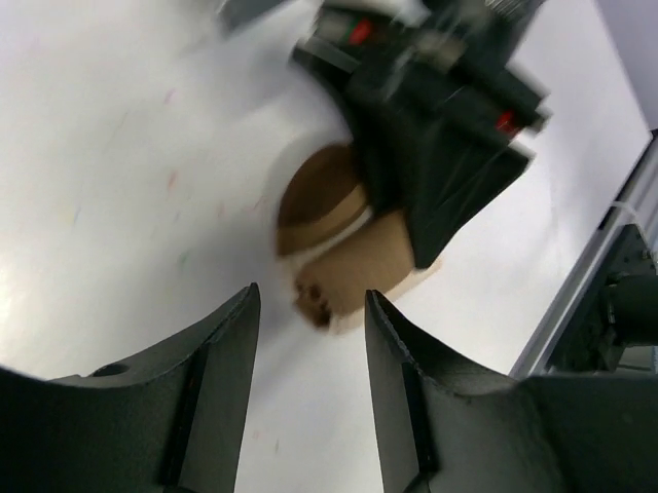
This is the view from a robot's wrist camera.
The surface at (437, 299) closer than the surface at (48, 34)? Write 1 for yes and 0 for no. 0
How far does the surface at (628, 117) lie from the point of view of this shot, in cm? about 46cm
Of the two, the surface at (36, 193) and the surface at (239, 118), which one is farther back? the surface at (239, 118)
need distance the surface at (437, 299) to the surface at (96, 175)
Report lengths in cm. about 21cm
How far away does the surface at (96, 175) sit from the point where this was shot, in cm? about 17cm
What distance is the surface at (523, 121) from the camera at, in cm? about 18cm
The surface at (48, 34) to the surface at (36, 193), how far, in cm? about 7cm
